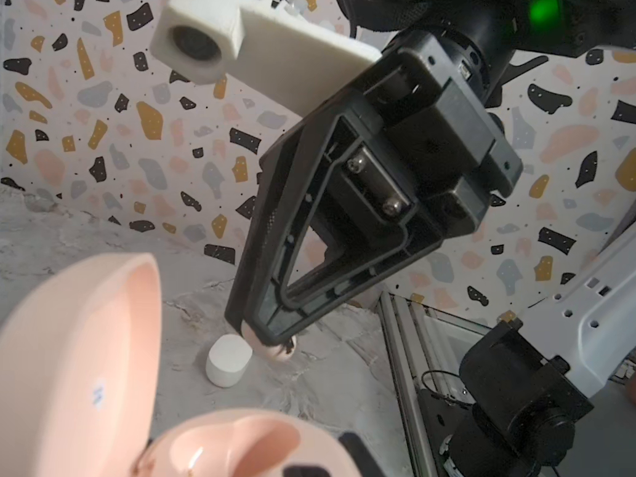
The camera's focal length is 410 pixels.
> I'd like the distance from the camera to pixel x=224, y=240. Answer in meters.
0.712
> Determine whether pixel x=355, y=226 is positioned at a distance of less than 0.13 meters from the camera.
no
